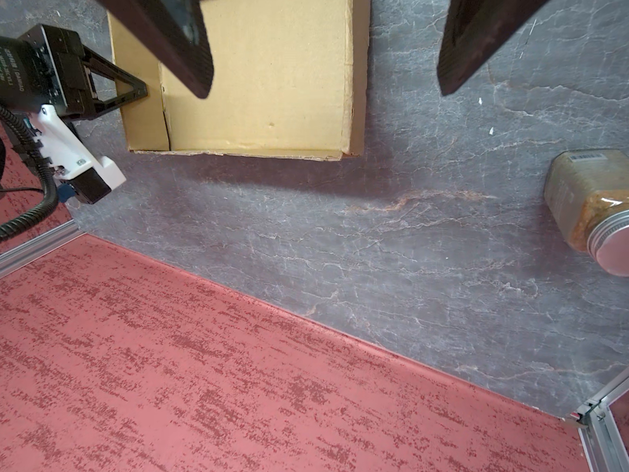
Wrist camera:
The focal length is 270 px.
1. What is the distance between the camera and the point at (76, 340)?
20.9 inches
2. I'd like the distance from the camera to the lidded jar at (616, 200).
6.8 inches
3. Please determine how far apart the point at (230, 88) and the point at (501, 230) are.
13.7 inches
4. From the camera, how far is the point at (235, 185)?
17.3 inches
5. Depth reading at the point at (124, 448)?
15.6 inches
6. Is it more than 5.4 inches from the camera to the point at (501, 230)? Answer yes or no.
yes
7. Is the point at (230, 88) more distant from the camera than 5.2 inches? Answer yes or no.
yes
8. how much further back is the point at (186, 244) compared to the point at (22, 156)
12.3 inches
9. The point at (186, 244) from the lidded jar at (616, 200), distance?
24.6 inches
